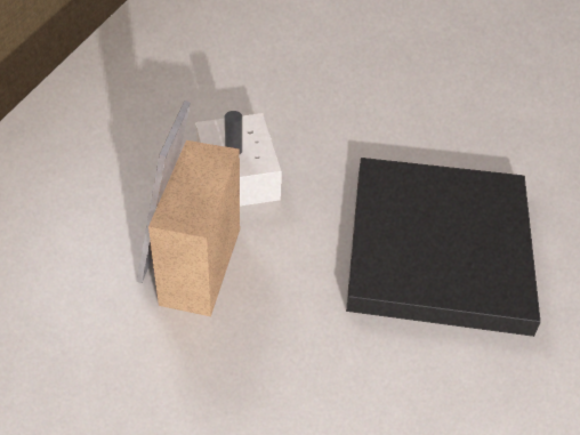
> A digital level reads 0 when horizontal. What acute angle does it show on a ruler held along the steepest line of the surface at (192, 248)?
90°
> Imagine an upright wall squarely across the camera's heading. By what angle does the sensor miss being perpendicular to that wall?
42°
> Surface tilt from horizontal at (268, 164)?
0°
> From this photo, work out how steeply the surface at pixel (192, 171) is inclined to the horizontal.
0°
